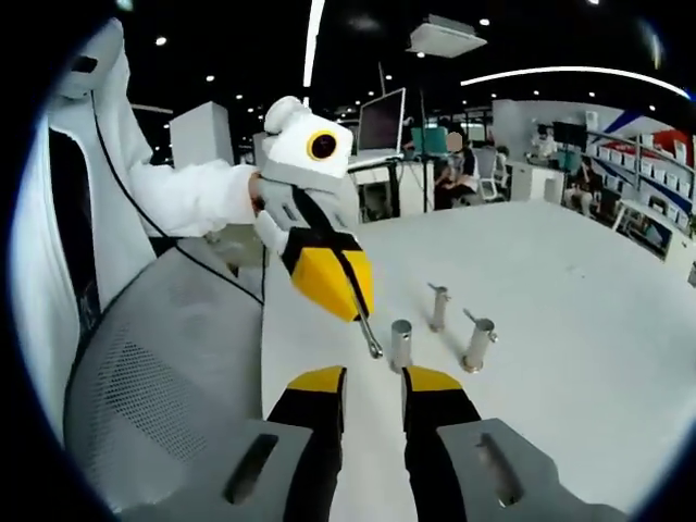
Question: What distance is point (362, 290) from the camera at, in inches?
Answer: 5.4 inches

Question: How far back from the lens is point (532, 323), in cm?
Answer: 25.2 centimeters

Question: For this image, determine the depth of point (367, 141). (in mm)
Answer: 862 millimeters

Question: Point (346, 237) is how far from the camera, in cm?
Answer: 17.7 centimeters

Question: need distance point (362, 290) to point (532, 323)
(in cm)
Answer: 27.2 centimeters

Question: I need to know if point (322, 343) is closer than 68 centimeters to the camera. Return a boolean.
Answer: true

